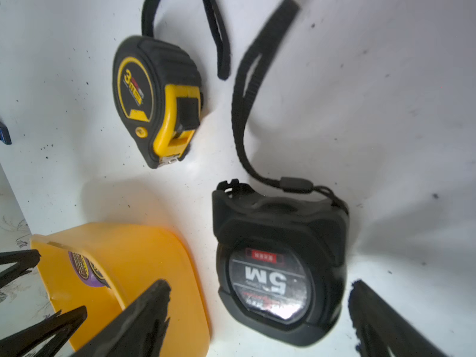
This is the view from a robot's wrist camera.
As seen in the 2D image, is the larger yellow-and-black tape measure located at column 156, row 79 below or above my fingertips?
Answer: The larger yellow-and-black tape measure located at column 156, row 79 appears above the fingertips in the 2D image.
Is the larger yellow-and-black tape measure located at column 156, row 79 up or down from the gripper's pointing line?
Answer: Shift up.
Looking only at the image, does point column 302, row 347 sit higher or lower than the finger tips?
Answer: In the image, point column 302, row 347 appears lower than the finger tips.
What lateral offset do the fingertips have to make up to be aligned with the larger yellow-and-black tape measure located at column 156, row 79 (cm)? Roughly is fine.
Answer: 6cm left, approximately.
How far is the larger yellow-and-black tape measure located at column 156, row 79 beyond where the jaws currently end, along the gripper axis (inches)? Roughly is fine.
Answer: Still 2in.
